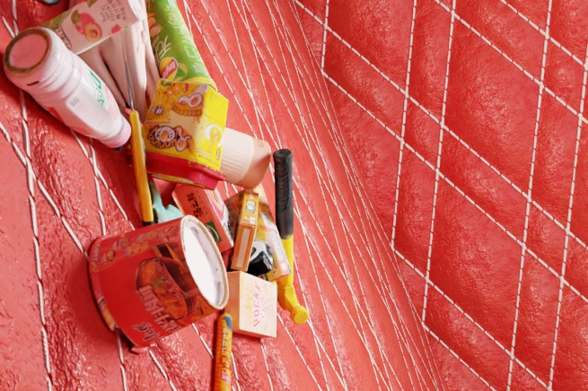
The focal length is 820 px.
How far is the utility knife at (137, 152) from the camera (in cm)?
101.7
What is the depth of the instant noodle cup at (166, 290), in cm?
90.1
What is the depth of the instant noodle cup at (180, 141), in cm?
108.0
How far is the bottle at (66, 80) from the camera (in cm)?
92.4
